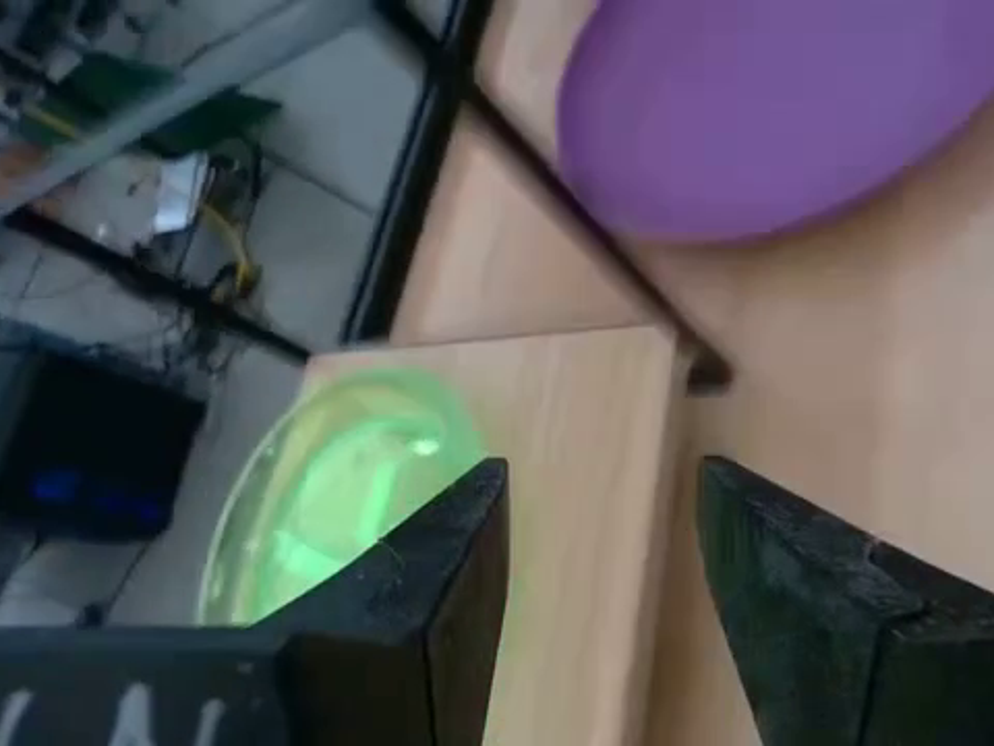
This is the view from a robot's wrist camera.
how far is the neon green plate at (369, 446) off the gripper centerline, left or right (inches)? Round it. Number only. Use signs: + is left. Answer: +3
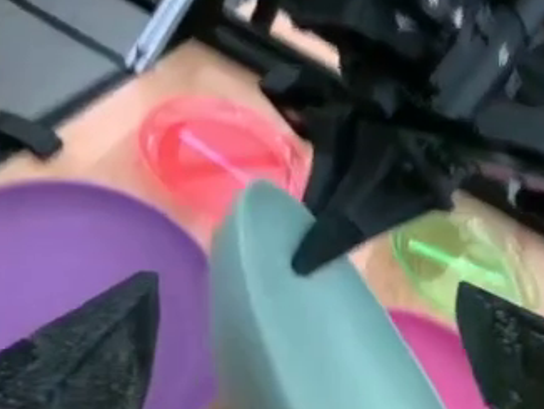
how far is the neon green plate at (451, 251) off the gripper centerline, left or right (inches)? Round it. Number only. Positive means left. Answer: -7
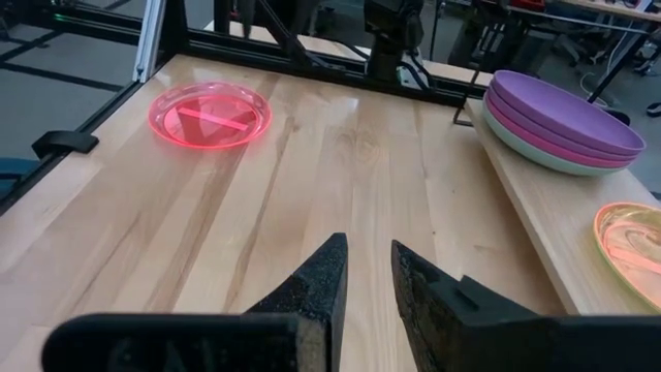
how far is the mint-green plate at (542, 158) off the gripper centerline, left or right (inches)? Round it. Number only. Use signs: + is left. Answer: -9
